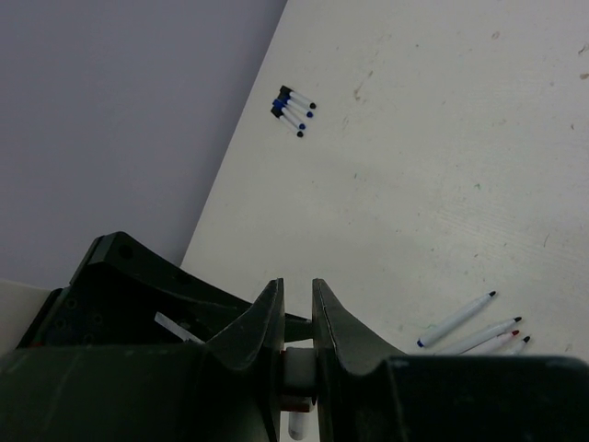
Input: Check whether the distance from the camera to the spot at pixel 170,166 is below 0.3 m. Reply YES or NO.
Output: NO
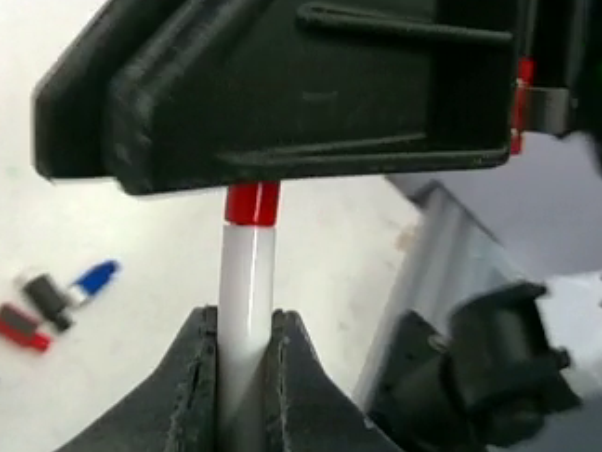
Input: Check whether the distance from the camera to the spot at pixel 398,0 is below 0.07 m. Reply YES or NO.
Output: NO
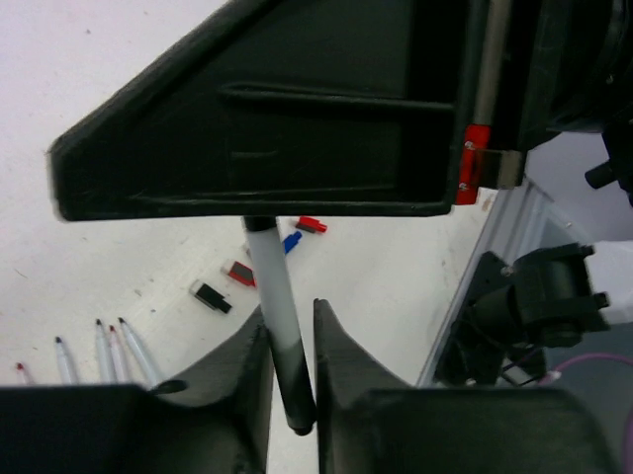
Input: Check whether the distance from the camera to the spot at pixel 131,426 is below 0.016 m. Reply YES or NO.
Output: NO
